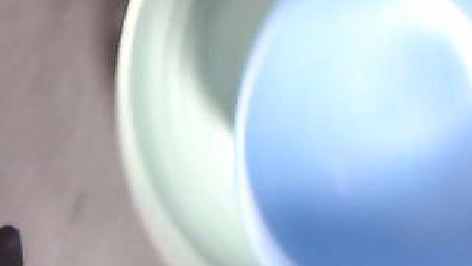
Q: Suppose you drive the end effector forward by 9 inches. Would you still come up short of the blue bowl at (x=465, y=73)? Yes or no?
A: No
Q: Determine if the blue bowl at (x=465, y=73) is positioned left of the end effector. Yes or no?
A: No
